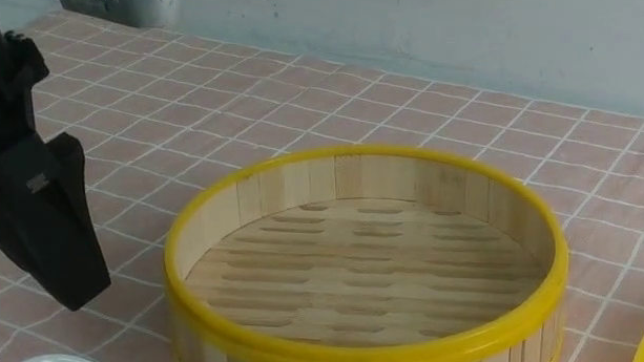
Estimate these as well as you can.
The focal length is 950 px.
Q: Can you tell how much farther the camera is from pixel (358, 275) than from pixel (5, 230)? Answer in a sentence.
A: Along the optical axis, pixel (358, 275) is offset behind pixel (5, 230) by 20.2 cm.
Q: What depth would a depth sensor at the camera report for pixel (468, 61)? Answer in a sentence.
A: The range from the camera to pixel (468, 61) is 89.7 cm.
Q: Is pixel (407, 133) nearer the camera than pixel (331, 227) is?
A: no
Q: From where this photo was taken, how far away is pixel (554, 84)? Answer in a sentence.
A: In this image, the depth of pixel (554, 84) is roughly 86.2 cm.
Q: please estimate depth for pixel (544, 82)
Answer in a sentence.
A: The depth of pixel (544, 82) is 86.6 cm.
